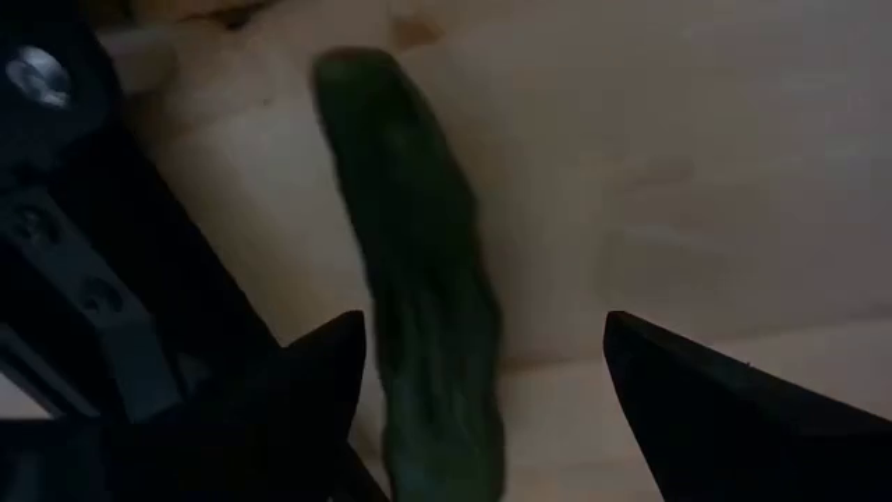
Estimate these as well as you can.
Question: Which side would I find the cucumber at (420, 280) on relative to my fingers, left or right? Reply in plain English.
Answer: Aligning the TCP with the cucumber at (420, 280) requires a shift to the left.

